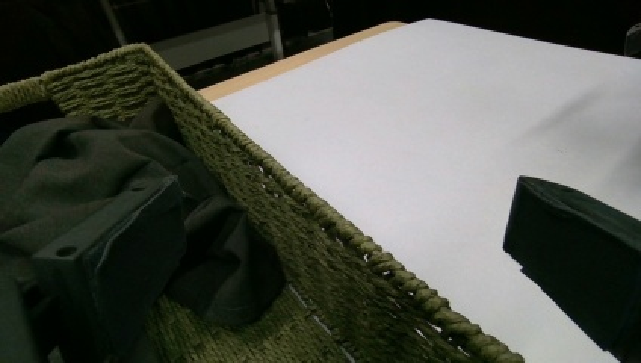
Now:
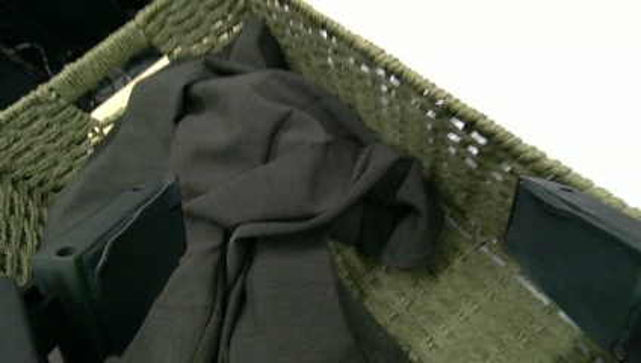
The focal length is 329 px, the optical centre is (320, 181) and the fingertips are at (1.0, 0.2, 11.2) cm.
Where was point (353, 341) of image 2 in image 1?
out of view
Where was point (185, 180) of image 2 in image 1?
[20, 212]
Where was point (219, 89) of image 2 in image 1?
[89, 136]
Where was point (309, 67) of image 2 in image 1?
[197, 145]
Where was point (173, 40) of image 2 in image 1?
[74, 100]
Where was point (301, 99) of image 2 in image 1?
[170, 159]
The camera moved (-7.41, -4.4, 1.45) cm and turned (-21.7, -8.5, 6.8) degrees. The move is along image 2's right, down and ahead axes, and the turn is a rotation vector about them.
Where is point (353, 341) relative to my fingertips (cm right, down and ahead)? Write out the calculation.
In image 1: out of view, so can't triangulate
Depth by eye ≈ 15.7 cm
Right of the camera = (x - centre x) × depth / focal length = (353 - 320) × 15.7 / 329 = 1.6 cm
Down from the camera = (y - centre y) × depth / focal length = (341 - 181) × 15.7 / 329 = 7.6 cm
Offset = (right, down, depth) - fingertips = (1.6, 7.6, 15.7) - (1.0, 0.2, 11.2) = (0.6, 7.4, 4.5) cm
Between the fingers? no
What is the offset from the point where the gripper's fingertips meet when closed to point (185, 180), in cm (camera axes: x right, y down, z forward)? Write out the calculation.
In image 1: (20, 212)
Lens distortion: small
Corrected for the turn = (20, 212) rotated by (21.7, 8.5, -6.8) degrees = (93, 119)
Parallax in x = 93 - 185 = -92 px
Pixels from centre = 93 - 320 = -227 px
Depth = (focal length × move right - pixels from centre × move ahead) / parallax = (329 × (-7.41) - (-227) × 1.45) / (-92) = (-2437.89 - (-329.15)) / (-92) = -2108.74 / (-92) = 22.9 cm
Right of the camera = (x - centre x) × depth / focal length = (185 - 320) × 22.9 / 329 = -9.4 cm
Down from the camera = (y - centre y) × depth / focal length = (180 - 181) × 22.9 / 329 = -0.1 cm
Offset = (right, down, depth) - fingertips = (-9.4, -0.1, 22.9) - (1.0, 0.2, 11.2) = (-10.4, -0.3, 11.7) cm
Between the fingers? no
